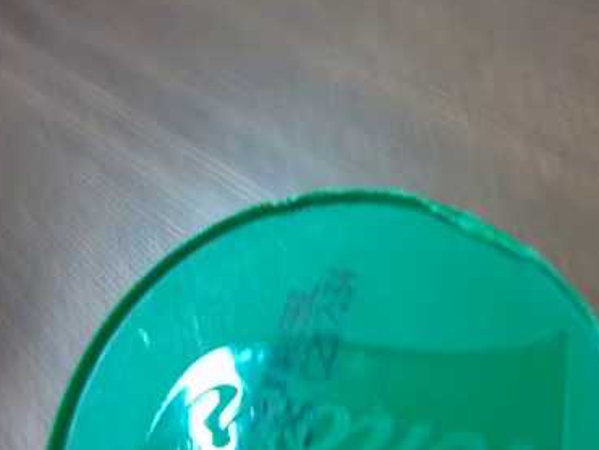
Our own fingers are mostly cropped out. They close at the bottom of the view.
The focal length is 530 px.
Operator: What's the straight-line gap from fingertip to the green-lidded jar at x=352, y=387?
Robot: approx. 1.5 inches
